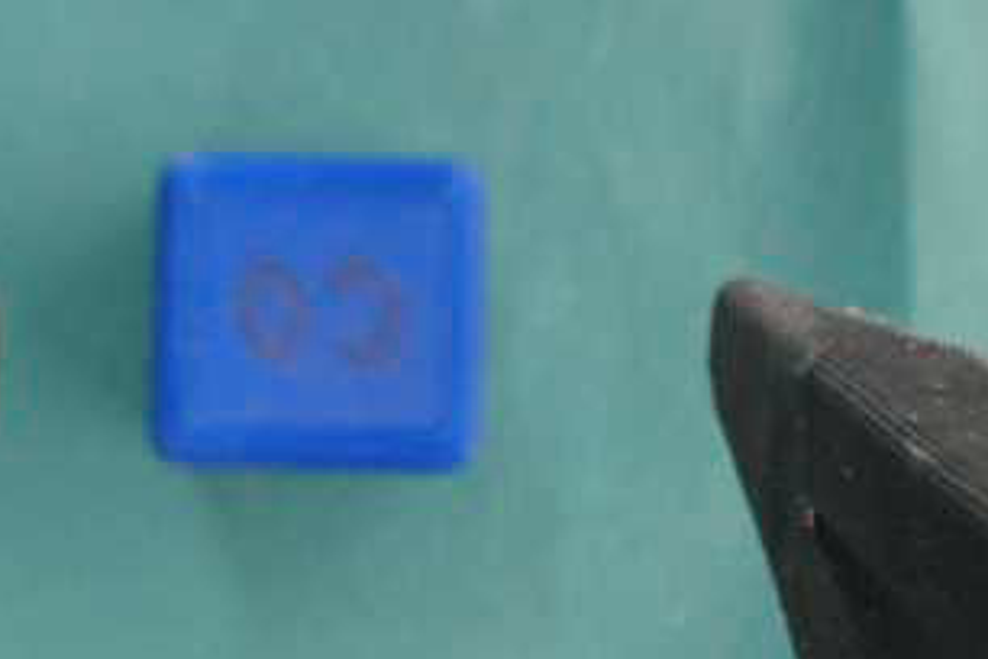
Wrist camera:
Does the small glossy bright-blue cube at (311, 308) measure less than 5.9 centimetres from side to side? Yes
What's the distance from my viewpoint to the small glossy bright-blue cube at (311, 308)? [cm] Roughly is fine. Approx. 25 centimetres
